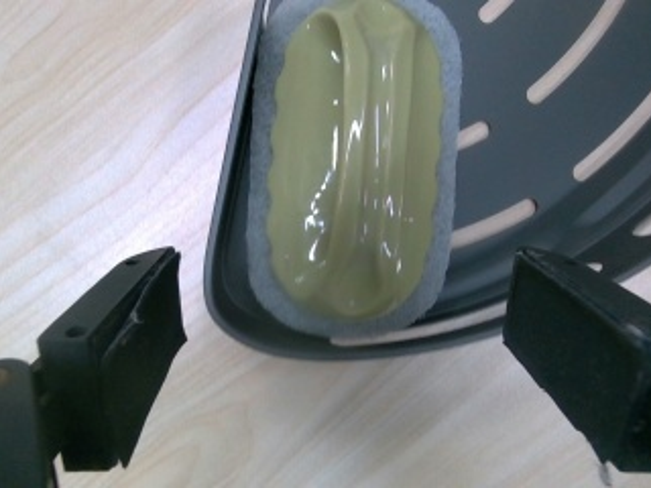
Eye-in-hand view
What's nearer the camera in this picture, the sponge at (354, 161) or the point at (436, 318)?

the sponge at (354, 161)

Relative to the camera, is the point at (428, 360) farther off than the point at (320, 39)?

yes

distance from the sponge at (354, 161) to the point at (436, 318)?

0.090 m

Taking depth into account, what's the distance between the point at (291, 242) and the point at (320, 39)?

0.070 m

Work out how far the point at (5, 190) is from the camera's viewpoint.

0.179 m

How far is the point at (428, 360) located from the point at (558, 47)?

0.149 m

